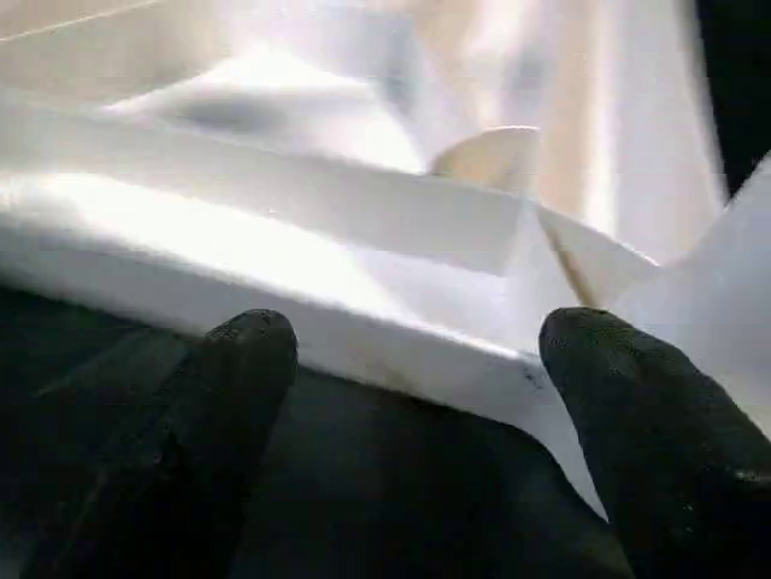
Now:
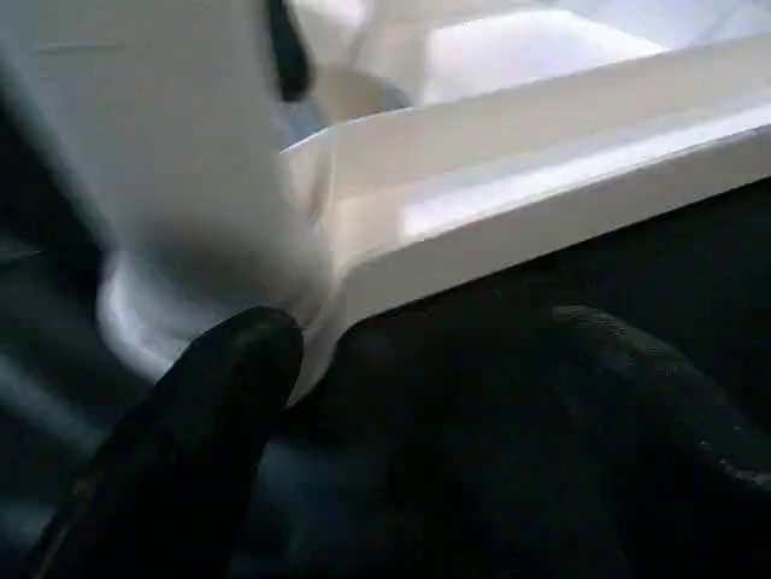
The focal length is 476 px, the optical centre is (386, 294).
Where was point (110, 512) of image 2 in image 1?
on the gripper
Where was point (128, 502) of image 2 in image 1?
on the gripper
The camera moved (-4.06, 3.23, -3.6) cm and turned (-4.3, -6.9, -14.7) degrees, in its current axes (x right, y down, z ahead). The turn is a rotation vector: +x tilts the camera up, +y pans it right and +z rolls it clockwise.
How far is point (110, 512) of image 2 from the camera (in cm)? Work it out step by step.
Same point in image 1: it moves with the camera, so can't triangulate
Estimated depth ≈ 5.7 cm
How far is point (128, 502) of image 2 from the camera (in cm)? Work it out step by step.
Same point in image 1: it moves with the camera, so can't triangulate
Estimated depth ≈ 5.9 cm
